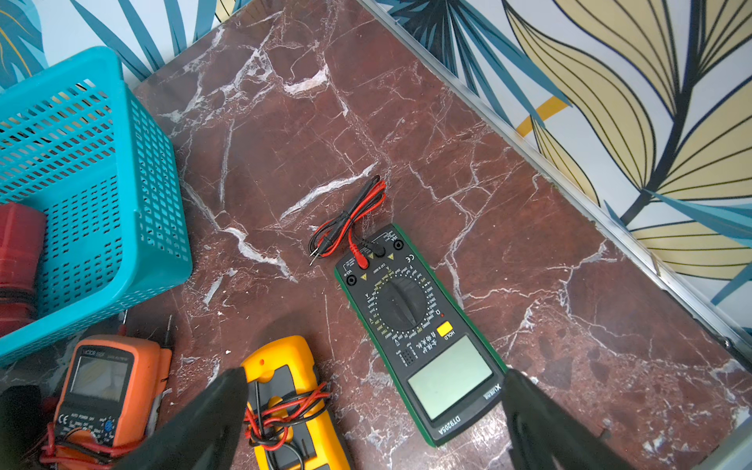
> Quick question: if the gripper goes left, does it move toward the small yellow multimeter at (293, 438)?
yes
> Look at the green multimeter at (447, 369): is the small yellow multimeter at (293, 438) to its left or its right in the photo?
left
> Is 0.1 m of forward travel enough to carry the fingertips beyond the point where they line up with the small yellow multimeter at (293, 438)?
yes
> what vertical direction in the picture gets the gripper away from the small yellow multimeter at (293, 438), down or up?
up
